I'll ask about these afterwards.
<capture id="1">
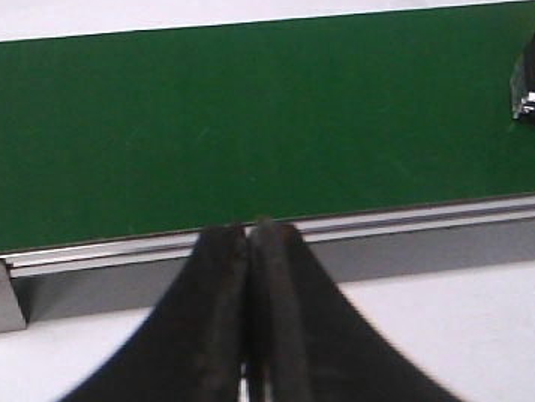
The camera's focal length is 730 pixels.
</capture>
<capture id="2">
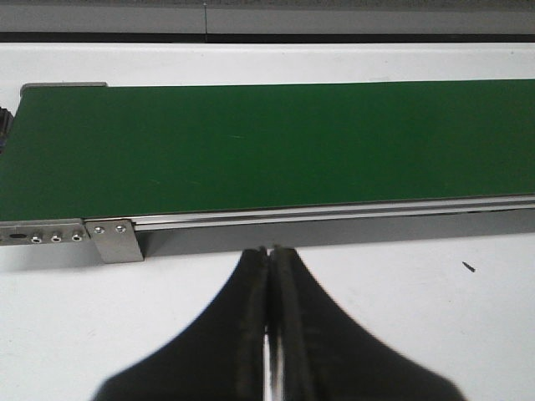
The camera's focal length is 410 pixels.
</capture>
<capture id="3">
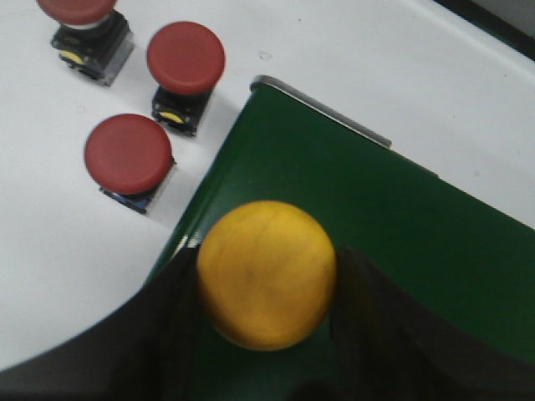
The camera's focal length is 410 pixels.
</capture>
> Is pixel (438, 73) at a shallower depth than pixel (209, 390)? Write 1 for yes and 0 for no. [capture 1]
0
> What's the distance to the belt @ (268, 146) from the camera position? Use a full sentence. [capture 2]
The distance from the camera to the belt @ (268, 146) comes out to 14.4in.
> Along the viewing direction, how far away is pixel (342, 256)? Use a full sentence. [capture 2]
Measured from the camera, pixel (342, 256) is 15.1in away.
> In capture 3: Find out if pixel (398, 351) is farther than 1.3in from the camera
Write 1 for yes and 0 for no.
1
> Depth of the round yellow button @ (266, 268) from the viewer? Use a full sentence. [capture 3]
The distance from the camera to the round yellow button @ (266, 268) comes out to 4.4in.
